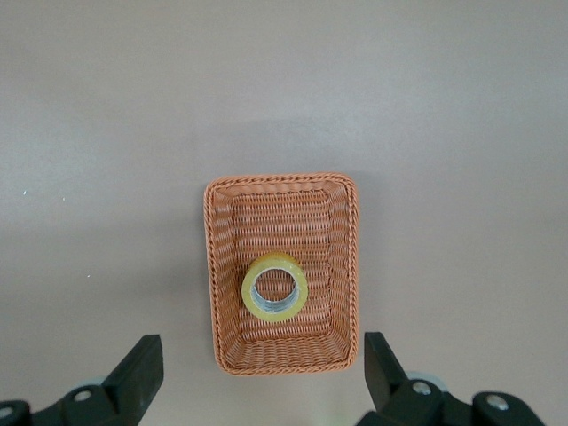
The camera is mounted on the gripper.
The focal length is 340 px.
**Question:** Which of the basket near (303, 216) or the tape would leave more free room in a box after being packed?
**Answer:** the tape

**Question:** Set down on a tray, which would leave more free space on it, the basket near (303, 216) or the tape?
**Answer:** the tape

